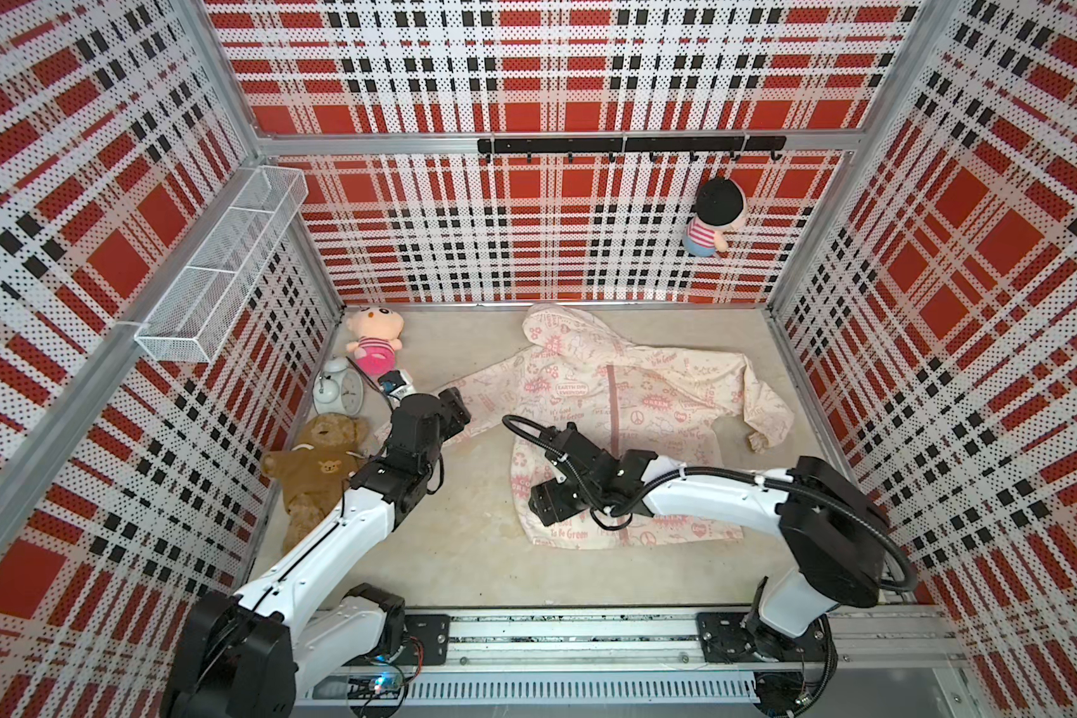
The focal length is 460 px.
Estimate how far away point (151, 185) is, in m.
0.69
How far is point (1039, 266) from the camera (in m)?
0.62
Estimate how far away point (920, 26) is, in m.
0.77
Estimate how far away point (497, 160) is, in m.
0.96
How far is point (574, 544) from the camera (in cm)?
84.6
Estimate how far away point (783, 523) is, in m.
0.45
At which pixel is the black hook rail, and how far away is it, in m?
(736, 145), 0.899 m
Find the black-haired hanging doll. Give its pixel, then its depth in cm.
(721, 200), 93.9 cm
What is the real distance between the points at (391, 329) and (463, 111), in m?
0.51
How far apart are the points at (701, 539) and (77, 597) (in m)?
0.90
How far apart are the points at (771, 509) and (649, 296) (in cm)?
86.3
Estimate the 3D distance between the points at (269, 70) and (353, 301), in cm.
57.7
